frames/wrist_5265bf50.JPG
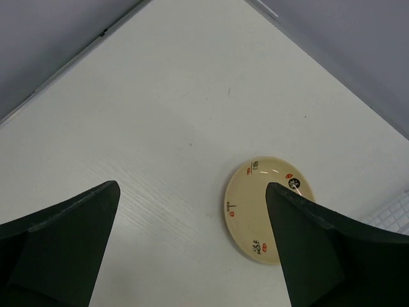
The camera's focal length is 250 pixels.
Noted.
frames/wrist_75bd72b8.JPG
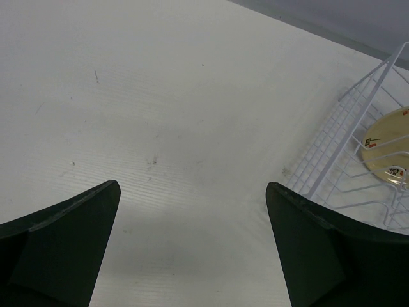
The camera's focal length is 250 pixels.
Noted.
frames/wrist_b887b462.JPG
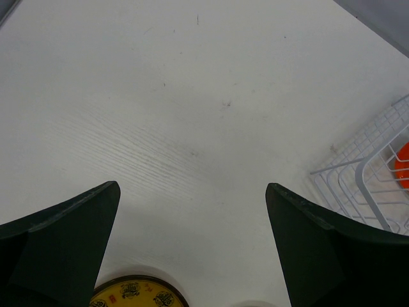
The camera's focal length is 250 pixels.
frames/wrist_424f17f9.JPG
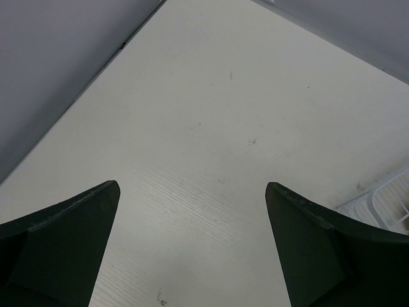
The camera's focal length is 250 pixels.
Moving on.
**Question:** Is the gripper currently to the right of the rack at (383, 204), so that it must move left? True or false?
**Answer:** False.

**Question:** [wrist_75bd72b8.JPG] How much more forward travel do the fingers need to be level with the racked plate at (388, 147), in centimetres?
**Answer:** 16.4 cm.

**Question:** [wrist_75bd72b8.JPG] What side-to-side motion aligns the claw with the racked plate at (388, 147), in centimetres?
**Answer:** Just about 28.3 cm right.

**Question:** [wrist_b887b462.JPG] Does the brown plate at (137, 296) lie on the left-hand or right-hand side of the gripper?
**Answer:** Left, I think.

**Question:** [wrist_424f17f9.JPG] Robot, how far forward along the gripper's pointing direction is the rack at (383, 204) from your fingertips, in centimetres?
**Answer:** Something like 11.8 cm.

